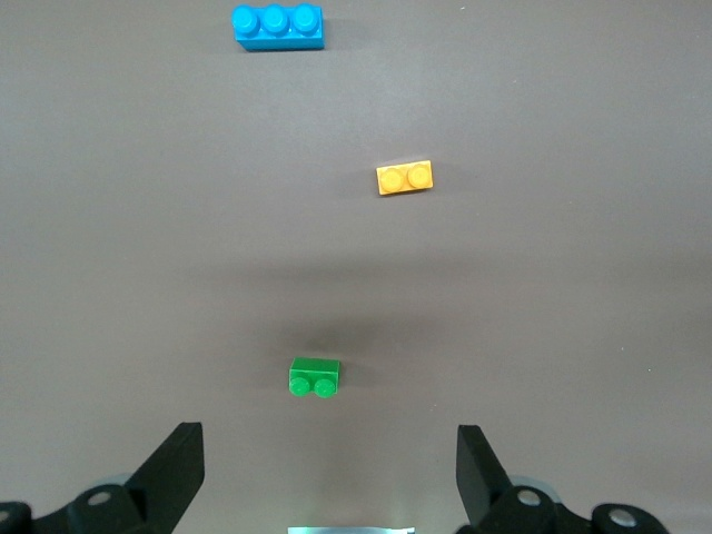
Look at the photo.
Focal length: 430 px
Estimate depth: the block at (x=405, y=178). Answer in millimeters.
496
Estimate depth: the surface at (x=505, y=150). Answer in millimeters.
525
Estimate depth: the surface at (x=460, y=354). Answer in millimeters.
589
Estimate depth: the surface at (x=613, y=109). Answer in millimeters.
513
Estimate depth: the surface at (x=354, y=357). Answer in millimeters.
591
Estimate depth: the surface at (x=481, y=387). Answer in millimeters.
602
